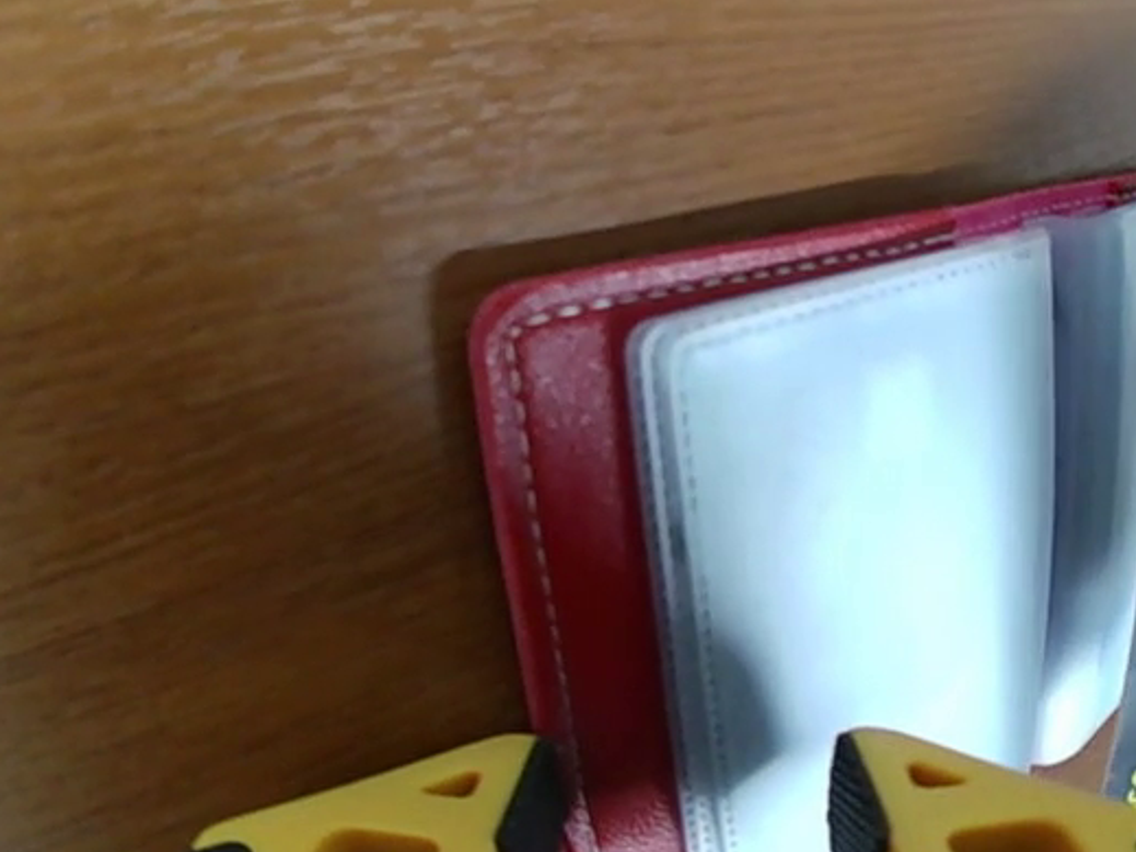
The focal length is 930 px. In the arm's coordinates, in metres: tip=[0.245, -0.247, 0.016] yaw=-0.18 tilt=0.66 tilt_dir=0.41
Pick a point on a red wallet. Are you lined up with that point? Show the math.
Red wallet: at (550, 487)
Going straight down, the gripper lands at: (728, 752)
Gap right in the image ≈ -0.016 m
Gap up in the image ≈ 0.032 m
Image right, in the arm's axes = (cos(yaw), sin(yaw)) = (cos(-0.18), sin(-0.18)) = (0.984, -0.179)
Image up, in the arm's axes = (-sin(yaw), cos(yaw)) = (0.179, 0.984)
Move = gap right · image right + gap up · image up = -0.016 · (0.984, -0.179) + 0.032 · (0.179, 0.984) = (-0.010, 0.034) m
New position = tip + move = (0.245, -0.247) + (-0.010, 0.034) = (0.235, -0.213) m
Length of the move = √((-0.010)² + 0.034²) = 0.035 m
Lined up (within 0.02 m)? 0.035 ≥ 0.02, so no
